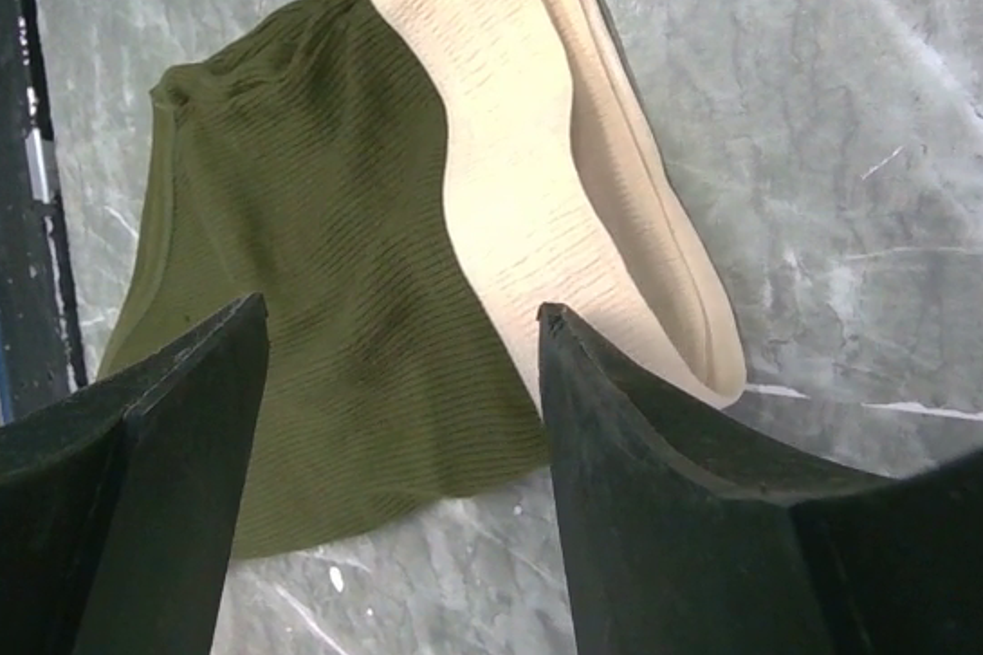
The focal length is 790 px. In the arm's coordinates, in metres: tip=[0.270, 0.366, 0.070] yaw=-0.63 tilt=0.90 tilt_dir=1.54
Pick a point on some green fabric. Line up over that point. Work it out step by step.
Green fabric: at (293, 212)
Where the gripper would land: (479, 289)
Gap right in the image ≈ -0.075 m
Gap up in the image ≈ 0.008 m
Image right, in the arm's axes = (cos(yaw), sin(yaw)) = (cos(-0.63), sin(-0.63)) = (0.808, -0.589)
Image up, in the arm's axes = (-sin(yaw), cos(yaw)) = (0.589, 0.808)
Move = gap right × image right + gap up × image up = -0.075 × (0.808, -0.589) + 0.008 × (0.589, 0.808) = (-0.056, 0.051) m
Target = tip + move = (0.270, 0.366) + (-0.056, 0.051) = (0.214, 0.417) m
Distance to move = √((-0.056)² + 0.051²) = 0.076 m
Lined up already (within 0.02 m)? 0.076 ≥ 0.02, so no
